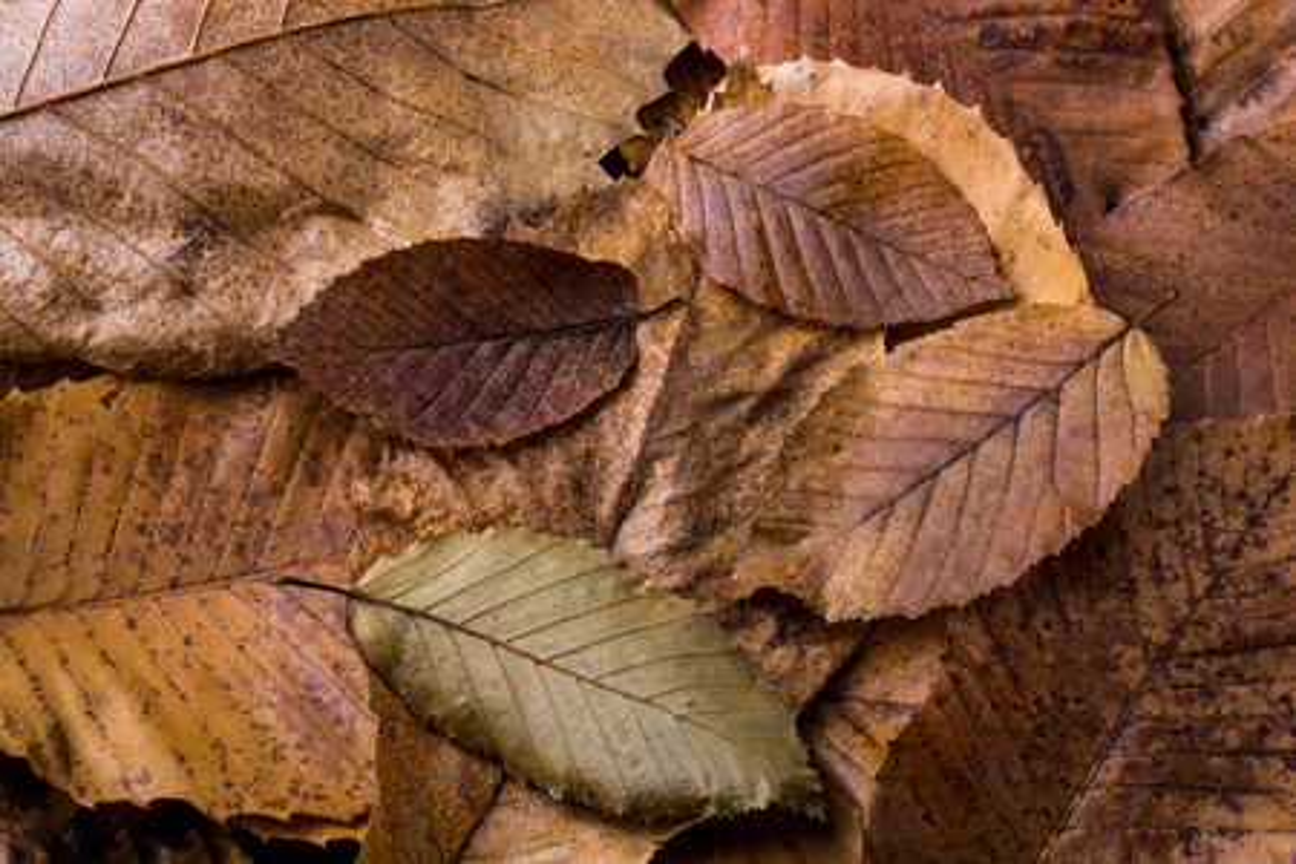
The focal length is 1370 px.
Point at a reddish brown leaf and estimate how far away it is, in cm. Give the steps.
Position in the image: (468, 338)
Edges: (272, 352), (663, 306)
Size in the image = √((663 − 272)² + (352 − 306)²) = 394 px
Real size ≈ 6.1 cm
Depth = focal length × real size / size in the image = 1370 × 6.1 / 394 = 21.2 cm
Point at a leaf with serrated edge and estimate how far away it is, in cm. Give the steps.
Position in the image: (577, 678)
Edges: (364, 574), (813, 787)
Size in the image = √((813 − 364)² + (787 − 574)²) = 497 px
Real size ≈ 7.2 cm
Depth = focal length × real size / size in the image = 1370 × 7.2 / 497 = 19.8 cm
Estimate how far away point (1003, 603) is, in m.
0.203
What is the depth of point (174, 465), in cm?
21.9
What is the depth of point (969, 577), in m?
0.197
